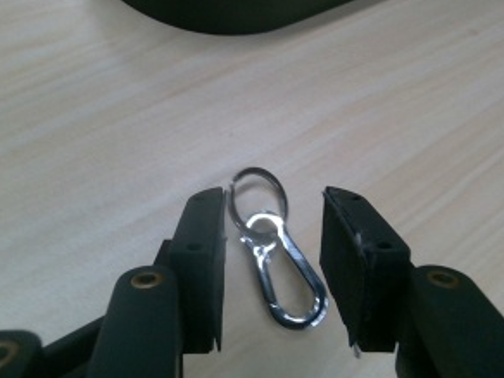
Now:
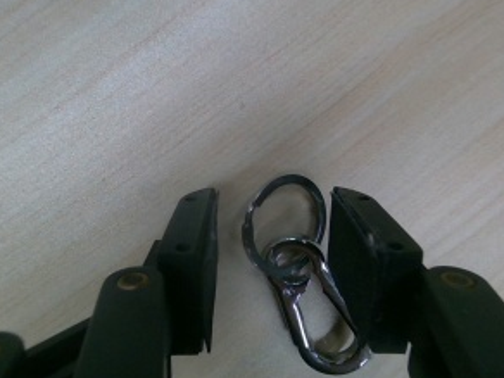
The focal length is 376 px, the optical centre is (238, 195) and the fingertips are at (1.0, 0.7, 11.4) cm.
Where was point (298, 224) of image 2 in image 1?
[264, 200]
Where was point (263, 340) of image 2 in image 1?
[238, 303]
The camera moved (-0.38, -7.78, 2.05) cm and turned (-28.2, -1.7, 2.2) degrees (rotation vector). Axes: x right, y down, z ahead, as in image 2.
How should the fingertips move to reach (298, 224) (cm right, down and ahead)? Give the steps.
Match in image 1: (264, 200)
Lens distortion: small
Corrected for the turn = (264, 200) rotated by (28.2, 1.7, -2.2) degrees = (276, -2)
Shift in y = -2 − 224 = -226 px
Pixels from centre = -2 − 195 = -197 px
Depth = (focal length × move down − pixels from centre × move ahead) ÷ shift = (376 × (-7.78) − (-197) × 2.05) ÷ (-226) = (-2925.28 − (-403.85)) ÷ (-226) = -2521.43 ÷ (-226) = 11.2 cm
Right of the camera = (x − centre x) × depth ÷ focal length = (298 − 238) × 11.2 ÷ 376 = 1.8 cm
Down from the camera = (y − centre y) × depth ÷ focal length = (224 − 195) × 11.2 ÷ 376 = 0.9 cm
Offset = (right, down, depth) − fingertips = (1.8, 0.9, 11.2) − (1.0, 0.7, 11.4) = (0.8, 0.2, -0.2) cm
Between the fingers? yes
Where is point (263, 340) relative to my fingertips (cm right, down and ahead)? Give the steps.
Match in image 1: (238, 303)
Lens distortion: small
Corrected for the turn = (238, 303) rotated by (28.2, 1.7, -2.2) degrees = (250, 114)
Shift in y = 114 − 340 = -226 px
Pixels from centre = 114 − 195 = -81 px
Depth = (focal length × move down − pixels from centre × move ahead) ÷ shift = (376 × (-7.78) − (-81) × 2.05) ÷ (-226) = (-2925.28 − (-166.05)) ÷ (-226) = -2759.23 ÷ (-226) = 12.2 cm
Right of the camera = (x − centre x) × depth ÷ focal length = (263 − 238) × 12.2 ÷ 376 = 0.8 cm
Down from the camera = (y − centre y) × depth ÷ focal length = (340 − 195) × 12.2 ÷ 376 = 4.7 cm
Offset = (right, down, depth) − fingertips = (0.8, 4.7, 12.2) − (1.0, 0.7, 11.4) = (-0.2, 4.0, 0.8) cm
Between the fingers? no
